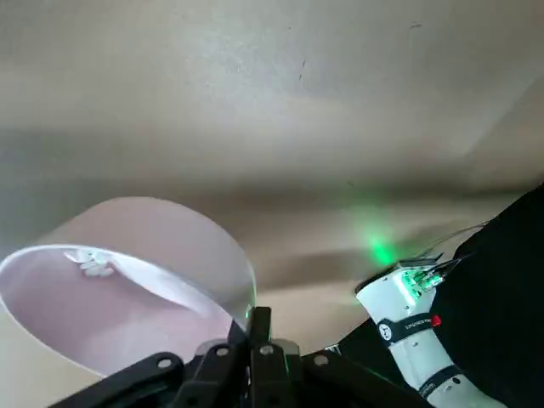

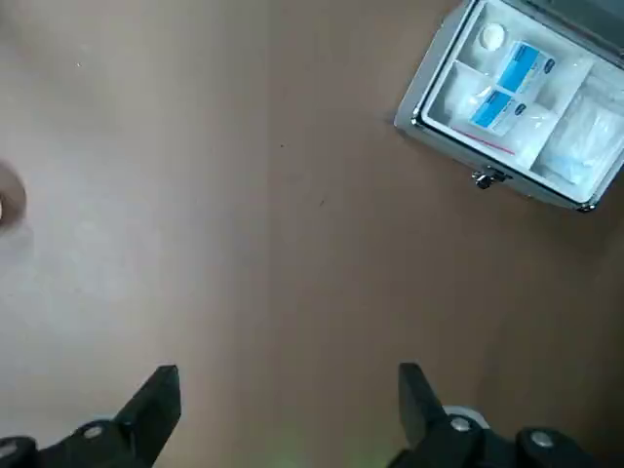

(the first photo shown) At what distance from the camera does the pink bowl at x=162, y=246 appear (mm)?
123 mm
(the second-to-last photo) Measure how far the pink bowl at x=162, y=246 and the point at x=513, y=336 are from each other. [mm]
809 mm
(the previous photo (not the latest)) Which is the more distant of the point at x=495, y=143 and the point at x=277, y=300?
the point at x=277, y=300
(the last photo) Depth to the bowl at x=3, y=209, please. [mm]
569 mm
